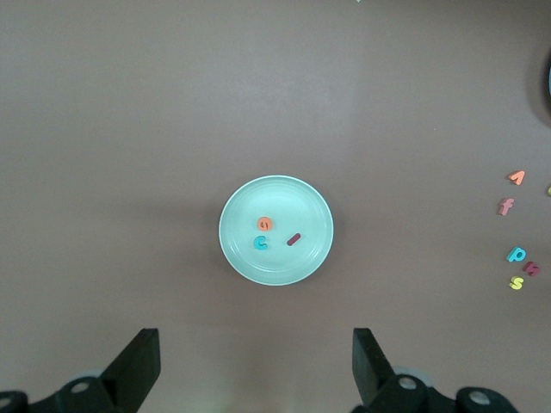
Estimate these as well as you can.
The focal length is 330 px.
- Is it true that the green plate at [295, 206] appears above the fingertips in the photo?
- Yes.
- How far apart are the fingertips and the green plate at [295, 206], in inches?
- Roughly 17.1 inches.
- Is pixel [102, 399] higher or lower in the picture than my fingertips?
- Lower.
